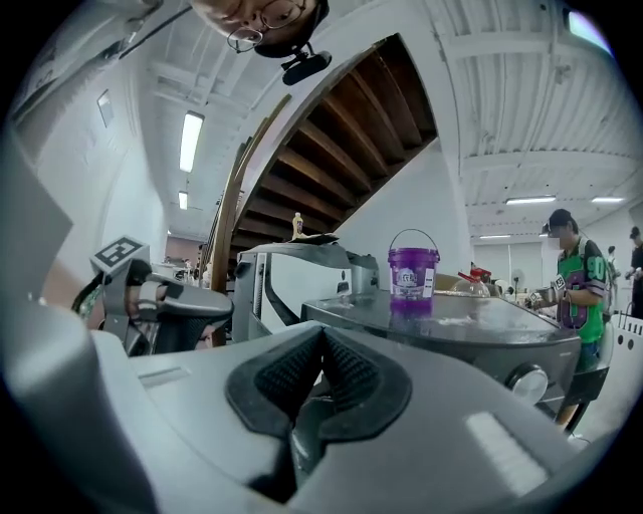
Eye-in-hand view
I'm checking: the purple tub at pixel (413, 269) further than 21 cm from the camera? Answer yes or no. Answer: Yes
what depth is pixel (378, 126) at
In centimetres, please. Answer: 111.3 cm or so.
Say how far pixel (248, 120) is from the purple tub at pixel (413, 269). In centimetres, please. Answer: I'd say 193.8 cm.
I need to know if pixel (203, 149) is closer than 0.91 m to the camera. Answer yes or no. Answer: No
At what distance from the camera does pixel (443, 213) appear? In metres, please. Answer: Approximately 1.318 m.
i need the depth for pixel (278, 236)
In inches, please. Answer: Somewhere near 70.6 in.
